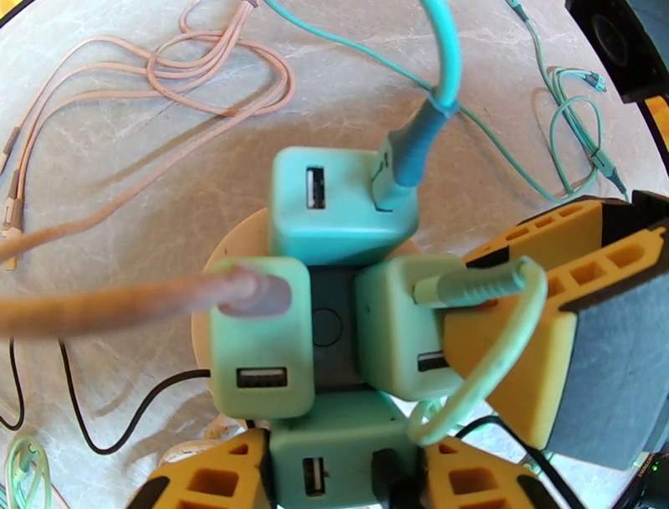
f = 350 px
Please report the distance between the lens and the socket @ <324, 323>.

About 112 mm.

I'm checking: the plug @ <322, 440> further than 36 mm from the camera?

Yes.

Compute the norm of the vector from the socket @ <324, 323> to the plug @ <322, 440>.

About 42 mm.

Depth of the point at <178, 28> from the viewer?

About 158 mm.

